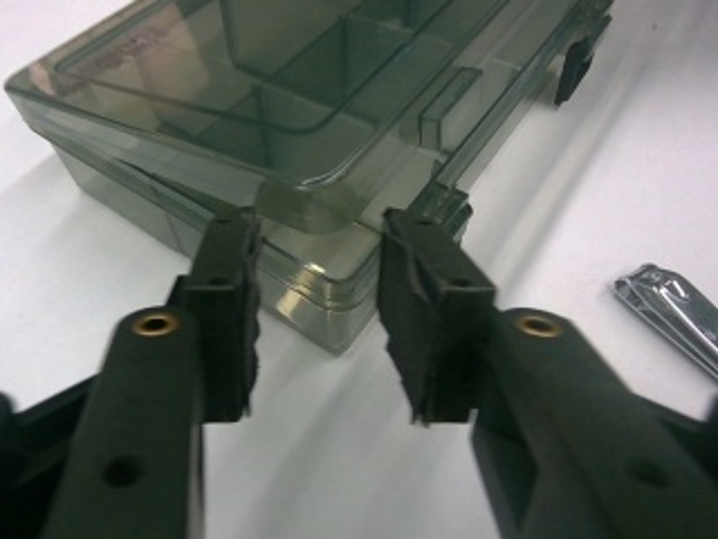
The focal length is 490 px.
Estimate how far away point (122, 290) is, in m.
0.163
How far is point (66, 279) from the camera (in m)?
0.168
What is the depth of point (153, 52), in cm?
18.1
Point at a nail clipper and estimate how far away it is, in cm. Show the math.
Position in the image: (687, 326)
Opposite edges: (679, 348), (713, 307)
Apparent span = √((713 - 679)² + (348 - 307)²) = 53 px
Physical span ≈ 1.5 cm
Distance from the camera = focal length · physical span / apparent span = 490 · 1.5 / 53 = 13.9 cm
